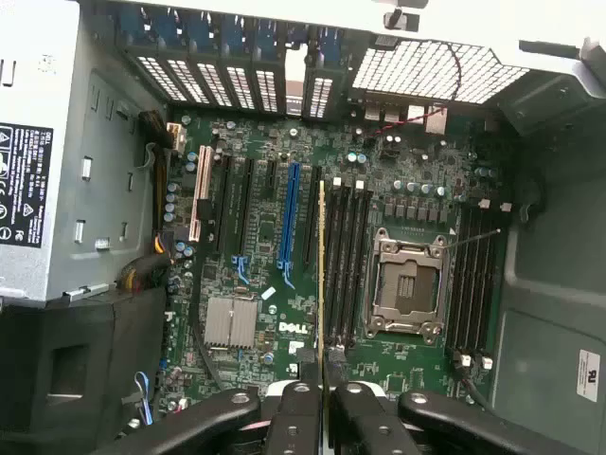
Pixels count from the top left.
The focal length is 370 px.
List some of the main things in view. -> Motherboard, expansion slots, memory slots, CPU socket, heatsink, cables, computer case, gripper
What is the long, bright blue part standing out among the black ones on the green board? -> It is an expansion slot on the motherboard.
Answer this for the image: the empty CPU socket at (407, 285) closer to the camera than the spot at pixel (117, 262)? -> Nope
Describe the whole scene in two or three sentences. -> The photo looks down into an open desktop computer case with a green motherboard, several slots and a metal processor socket. A white-labelled metal box and a black plastic housing sit on the left, and bare grey case walls are on the right. Dark gripper fingers reach in from the bottom, with a thin, upright yellowish strip between them.
